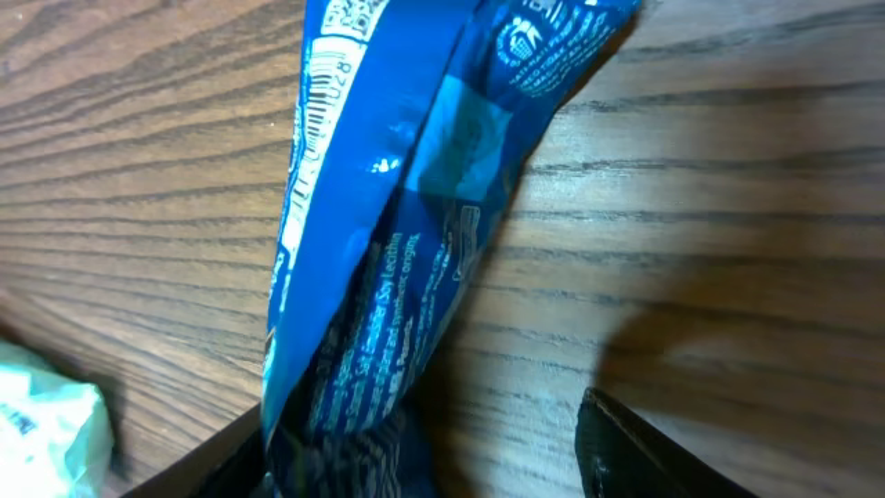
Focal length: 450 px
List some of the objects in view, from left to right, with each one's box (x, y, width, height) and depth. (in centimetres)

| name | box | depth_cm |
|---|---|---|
| light green plastic package | [0, 342, 113, 156] | 18.7 |
| blue snack wrapper | [261, 0, 378, 497] | 6.5 |

